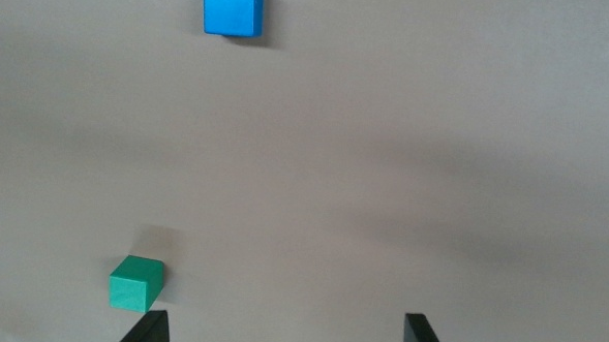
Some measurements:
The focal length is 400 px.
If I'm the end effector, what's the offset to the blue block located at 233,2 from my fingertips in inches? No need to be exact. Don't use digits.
left three inches, up eight inches and forward ten inches
